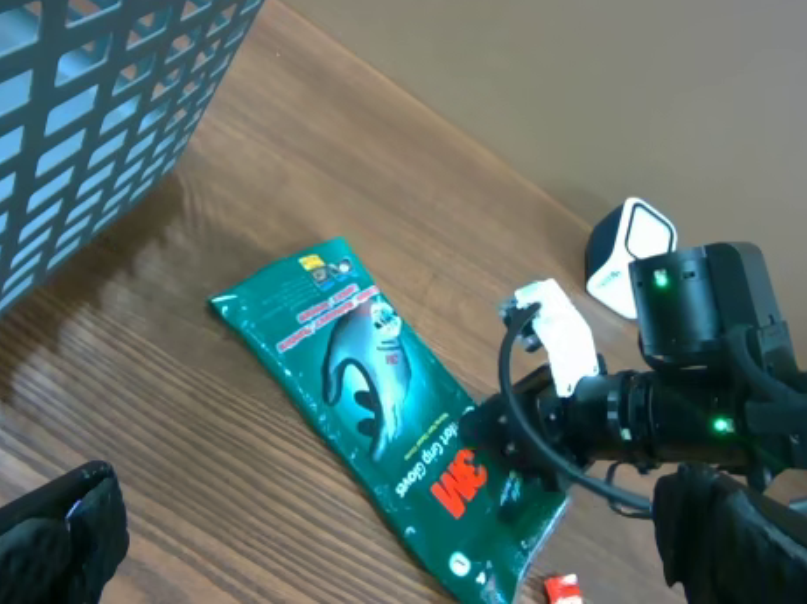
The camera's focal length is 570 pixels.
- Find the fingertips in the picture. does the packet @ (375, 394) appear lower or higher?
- Higher.
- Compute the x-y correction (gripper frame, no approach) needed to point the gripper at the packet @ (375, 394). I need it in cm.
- Left by 1.8cm, down by 18.2cm.
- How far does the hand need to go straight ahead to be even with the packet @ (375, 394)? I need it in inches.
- 10.7in.
